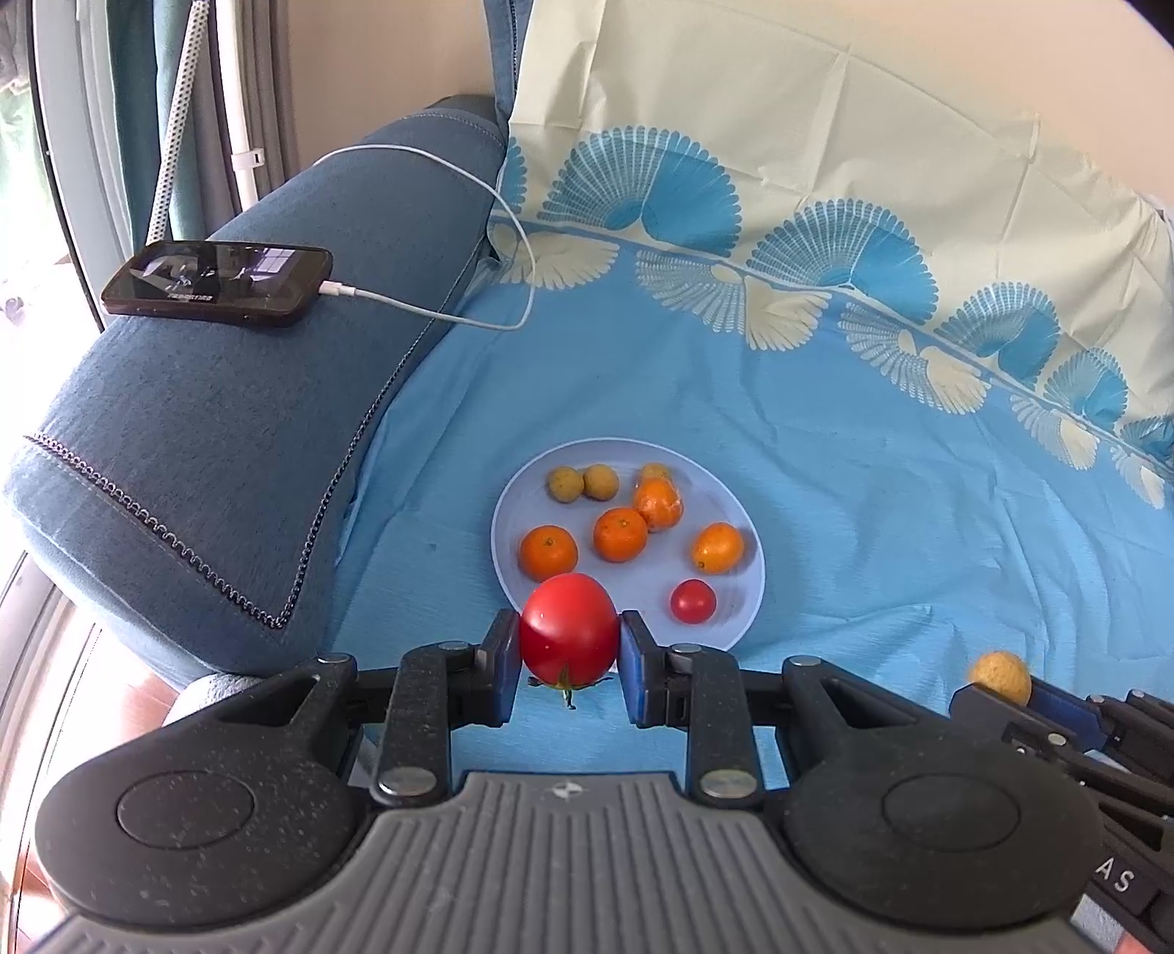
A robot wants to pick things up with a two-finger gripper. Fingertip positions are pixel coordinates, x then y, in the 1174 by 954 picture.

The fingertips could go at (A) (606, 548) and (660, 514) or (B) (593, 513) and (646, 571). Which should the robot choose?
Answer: B

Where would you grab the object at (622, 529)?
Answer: [[589, 507], [655, 573]]

